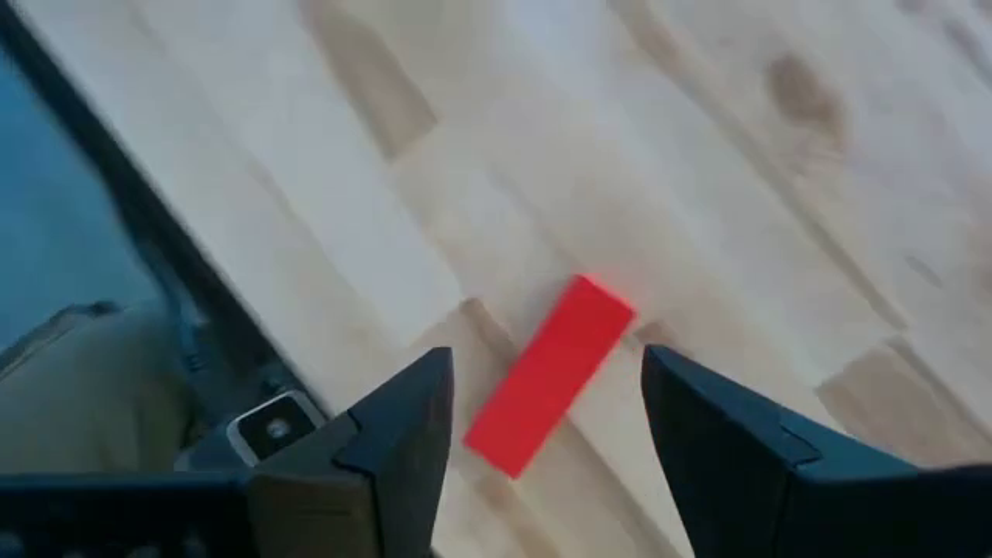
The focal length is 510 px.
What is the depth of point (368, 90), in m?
0.229
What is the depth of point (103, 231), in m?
0.259
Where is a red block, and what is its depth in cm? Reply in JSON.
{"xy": [551, 377], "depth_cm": 21.2}
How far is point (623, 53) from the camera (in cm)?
21.0
